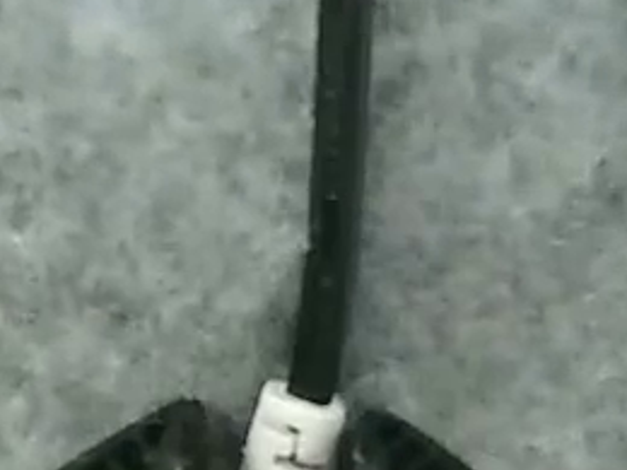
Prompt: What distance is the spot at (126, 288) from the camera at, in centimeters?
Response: 11.4

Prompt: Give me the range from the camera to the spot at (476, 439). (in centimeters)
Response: 12.3

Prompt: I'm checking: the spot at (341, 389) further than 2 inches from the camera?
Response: Yes

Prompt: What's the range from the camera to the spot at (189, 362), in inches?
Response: 4.6

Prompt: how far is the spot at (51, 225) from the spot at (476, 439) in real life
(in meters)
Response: 0.053

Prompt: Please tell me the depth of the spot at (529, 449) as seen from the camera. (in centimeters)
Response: 12.3

